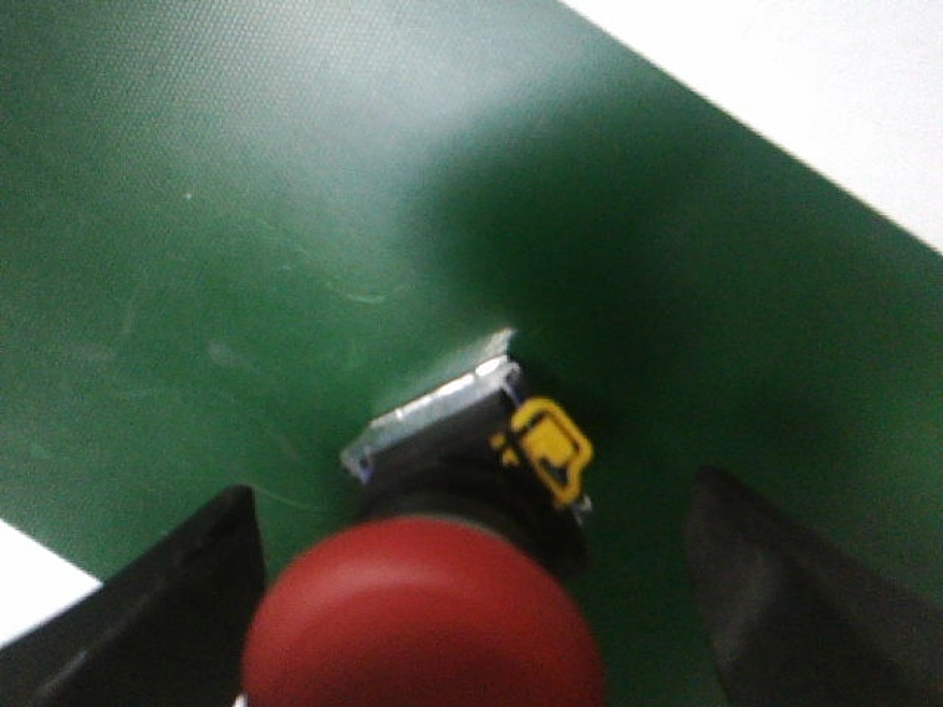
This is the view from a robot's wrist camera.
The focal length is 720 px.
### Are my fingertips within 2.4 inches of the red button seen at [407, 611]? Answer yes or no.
Yes

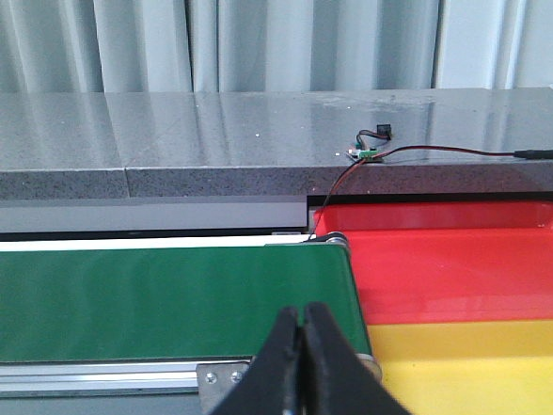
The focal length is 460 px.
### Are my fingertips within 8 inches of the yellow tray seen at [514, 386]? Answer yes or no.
No

